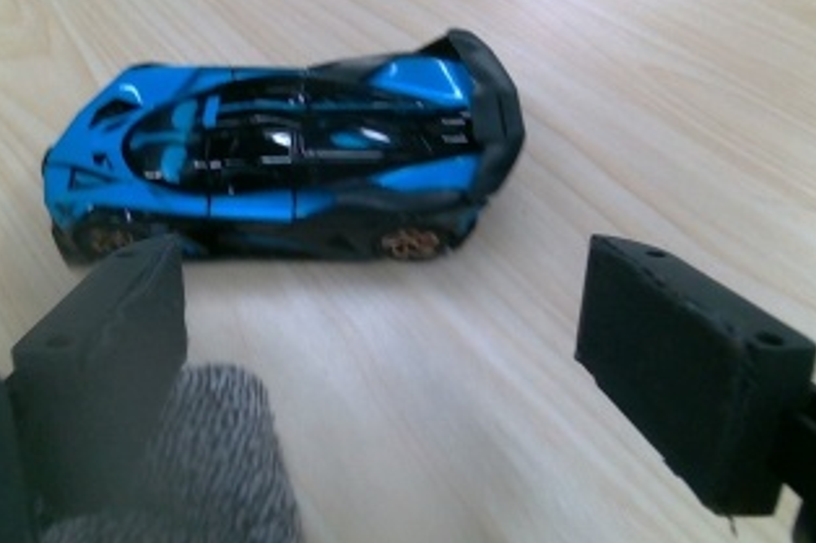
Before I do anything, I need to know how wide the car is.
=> ~62 millimetres
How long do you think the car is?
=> ~145 millimetres
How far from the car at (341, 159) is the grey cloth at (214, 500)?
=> ~93 millimetres
